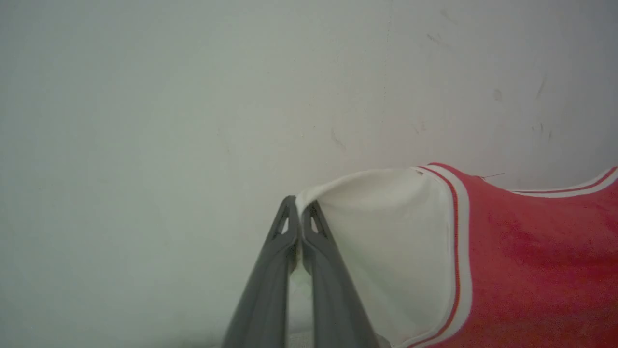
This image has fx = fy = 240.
Give the 3D distance separating point (254, 18) and point (432, 124). (Unit: cm) 22.0
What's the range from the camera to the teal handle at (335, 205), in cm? not in view
Find the pale plain wall. Give the pixel, then the depth in cm. (193, 97), 24.3 cm
How far is it from point (316, 106) over to point (320, 13), in cm? 8.7
